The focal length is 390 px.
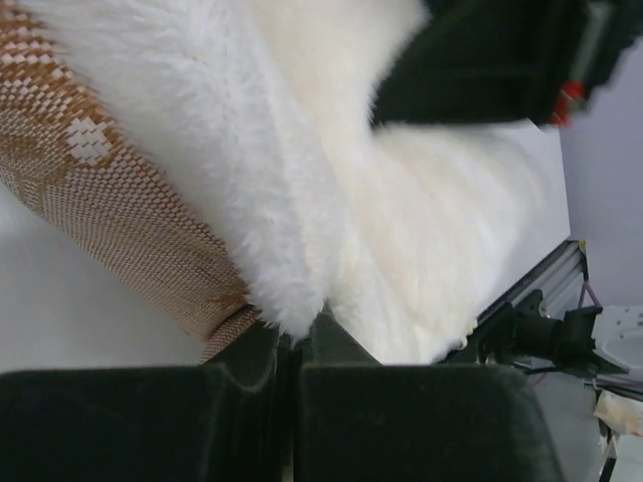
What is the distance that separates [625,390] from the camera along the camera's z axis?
2.552ft

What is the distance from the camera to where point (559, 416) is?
74.3 centimetres

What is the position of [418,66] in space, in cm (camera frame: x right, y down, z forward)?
(4.1, -7.7, 16.8)

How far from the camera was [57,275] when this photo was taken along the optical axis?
24.0 centimetres

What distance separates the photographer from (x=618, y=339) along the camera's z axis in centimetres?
48.3

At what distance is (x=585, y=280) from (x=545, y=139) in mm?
331

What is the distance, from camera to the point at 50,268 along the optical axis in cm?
23.7

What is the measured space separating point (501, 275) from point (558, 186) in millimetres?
266

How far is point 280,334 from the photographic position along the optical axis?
0.096 metres

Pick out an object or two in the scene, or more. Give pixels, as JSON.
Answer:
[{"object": "pink-tan patterned underside", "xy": [111, 201]}]

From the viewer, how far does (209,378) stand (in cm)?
4.0

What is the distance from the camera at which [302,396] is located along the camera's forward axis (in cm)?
3.2

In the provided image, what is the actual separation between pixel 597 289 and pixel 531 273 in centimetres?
24.9

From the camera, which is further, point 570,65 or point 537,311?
point 537,311

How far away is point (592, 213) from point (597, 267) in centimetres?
11.4

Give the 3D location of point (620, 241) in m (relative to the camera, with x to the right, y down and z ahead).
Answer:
(0.563, -0.008, 0.739)

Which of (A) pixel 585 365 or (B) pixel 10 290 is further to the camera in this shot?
(A) pixel 585 365
